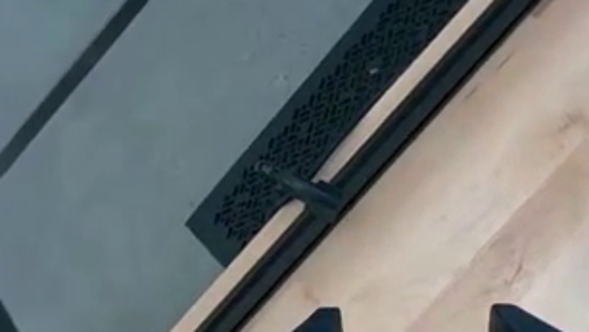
| more remote of pixel (39, 41) and pixel (438, 308) | pixel (39, 41) |
| pixel (117, 284) distance from viewpoint (cm) | 166 |
| range to pixel (455, 215) (cm) | 44 |
